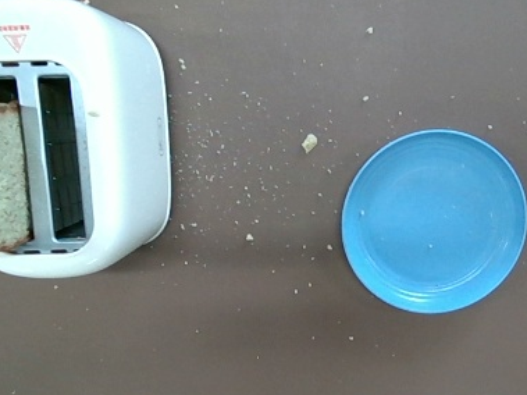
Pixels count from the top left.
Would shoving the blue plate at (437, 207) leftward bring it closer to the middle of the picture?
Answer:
Yes.
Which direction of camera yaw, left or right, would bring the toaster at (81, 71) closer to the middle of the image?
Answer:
Left.
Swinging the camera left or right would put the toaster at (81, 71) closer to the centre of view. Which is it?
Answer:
Left.
